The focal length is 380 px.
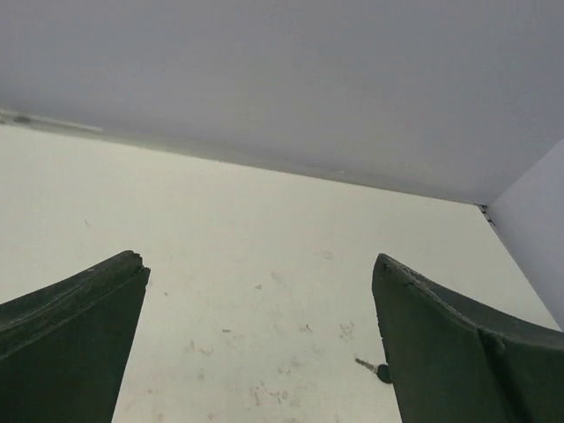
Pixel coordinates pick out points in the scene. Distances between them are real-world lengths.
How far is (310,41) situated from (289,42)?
0.114ft

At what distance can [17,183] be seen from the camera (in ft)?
1.799

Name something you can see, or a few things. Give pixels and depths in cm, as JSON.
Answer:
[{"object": "black-headed key", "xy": [375, 368], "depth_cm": 56.5}]

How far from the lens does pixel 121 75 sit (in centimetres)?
61.5

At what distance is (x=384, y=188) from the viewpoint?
0.925 m

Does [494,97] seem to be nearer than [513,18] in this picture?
No

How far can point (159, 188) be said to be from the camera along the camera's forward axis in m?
0.644

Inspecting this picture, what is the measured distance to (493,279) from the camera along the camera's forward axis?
2.678 feet

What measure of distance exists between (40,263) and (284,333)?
1.127 feet

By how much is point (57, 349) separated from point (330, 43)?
2.102 ft

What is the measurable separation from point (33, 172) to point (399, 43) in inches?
24.76

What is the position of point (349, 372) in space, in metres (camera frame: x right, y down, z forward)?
(0.096, 0.230, 0.544)

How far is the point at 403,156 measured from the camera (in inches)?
33.71

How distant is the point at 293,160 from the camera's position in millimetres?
814

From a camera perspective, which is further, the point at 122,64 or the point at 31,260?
the point at 122,64

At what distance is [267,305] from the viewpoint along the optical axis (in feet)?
1.868

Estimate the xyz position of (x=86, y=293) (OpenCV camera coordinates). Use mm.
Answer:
(-53, 22, 101)

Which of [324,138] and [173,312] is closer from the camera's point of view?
[173,312]
